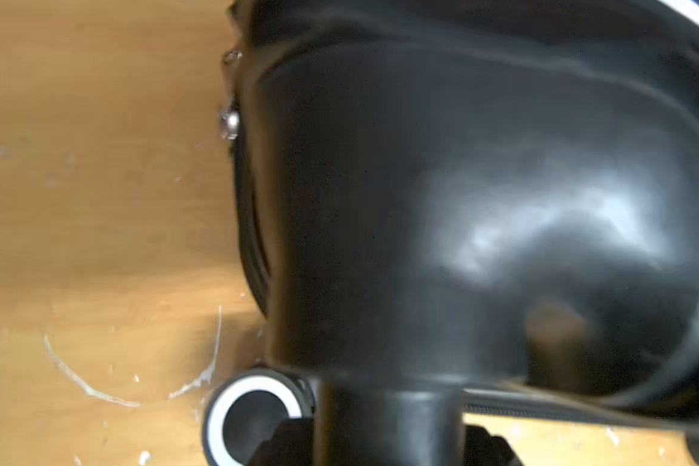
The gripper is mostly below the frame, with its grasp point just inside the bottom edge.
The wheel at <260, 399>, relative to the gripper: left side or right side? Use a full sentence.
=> Measured against the claw, the wheel at <260, 399> lies left.
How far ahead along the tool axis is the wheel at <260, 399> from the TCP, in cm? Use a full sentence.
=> Only counting the approach direction, the wheel at <260, 399> is forward of the fingertip plane by 8.4 centimetres.
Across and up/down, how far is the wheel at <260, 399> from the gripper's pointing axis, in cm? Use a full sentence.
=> The sideways and vertical offset from the gripper's axis to the wheel at <260, 399> is 5.2 centimetres to the left and 8.1 centimetres down.
